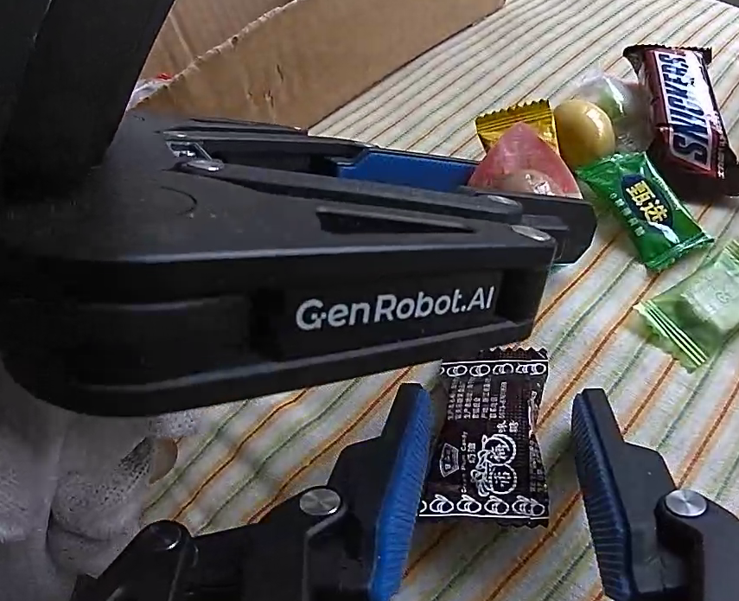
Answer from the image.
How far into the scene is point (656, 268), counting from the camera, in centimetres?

~13.9 centimetres

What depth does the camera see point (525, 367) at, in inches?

~4.9 inches

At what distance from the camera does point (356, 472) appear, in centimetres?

~9.0 centimetres

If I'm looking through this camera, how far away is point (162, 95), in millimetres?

~171 millimetres

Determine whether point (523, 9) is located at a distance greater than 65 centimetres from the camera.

no

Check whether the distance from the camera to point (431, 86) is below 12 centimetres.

no

